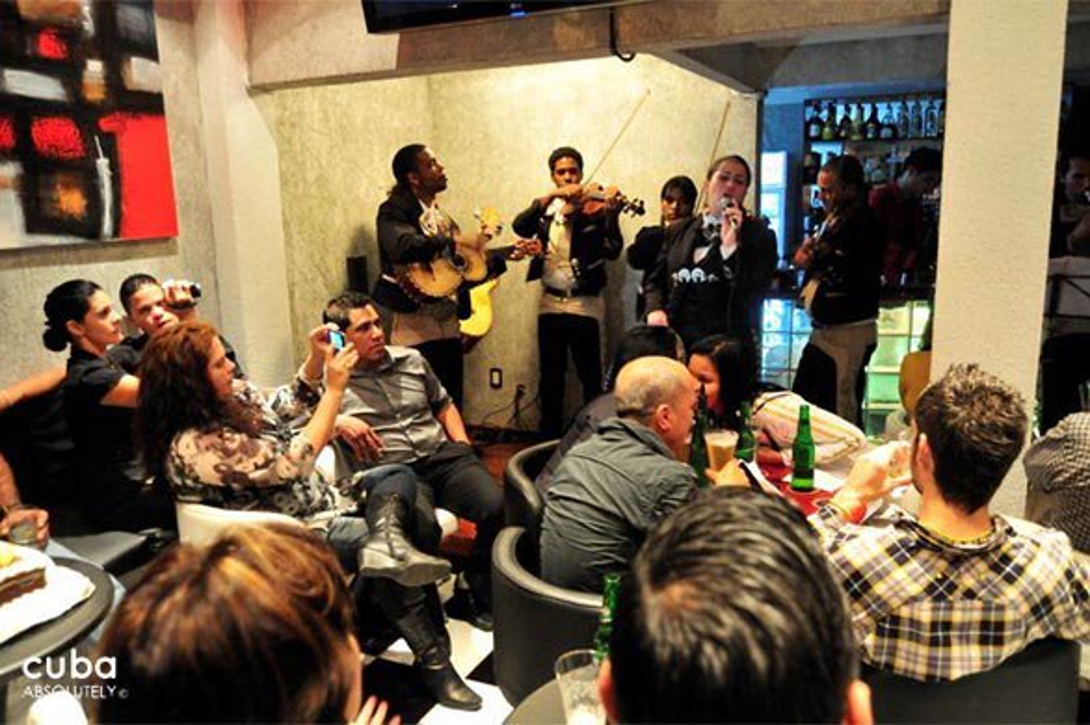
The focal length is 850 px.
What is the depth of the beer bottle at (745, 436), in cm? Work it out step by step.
Endpoints: (749, 403), (744, 462)
Physical size ~ 17.5 cm
Size in pixels = sqrt((749 - 744)**2 + (462 - 403)**2) = 59 px
Depth = focal length * physical size / size in pixels = 850 * 17.5 / 59 = 252.1 cm
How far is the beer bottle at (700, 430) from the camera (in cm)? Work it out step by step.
Endpoints: (700, 385), (700, 486)
Physical size ~ 28.0 cm
Size in pixels = 486 - 385 = 101 px
Depth = focal length * physical size / size in pixels = 850 * 28.0 / 101 = 235.6 cm
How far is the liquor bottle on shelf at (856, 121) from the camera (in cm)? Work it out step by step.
Endpoints: (858, 102), (856, 140)
Physical size ~ 30.1 cm
Size in pixels = sqrt((858 - 856)**2 + (140 - 102)**2) = 38 px
Depth = focal length * physical size / size in pixels = 850 * 30.1 / 38 = 673.3 cm
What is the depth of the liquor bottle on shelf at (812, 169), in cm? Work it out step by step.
Endpoints: (811, 151), (808, 184)
Physical size ~ 26.4 cm
Size in pixels = sqrt((811 - 808)**2 + (184 - 151)**2) = 33 px
Depth = focal length * physical size / size in pixels = 850 * 26.4 / 33 = 680.0 cm
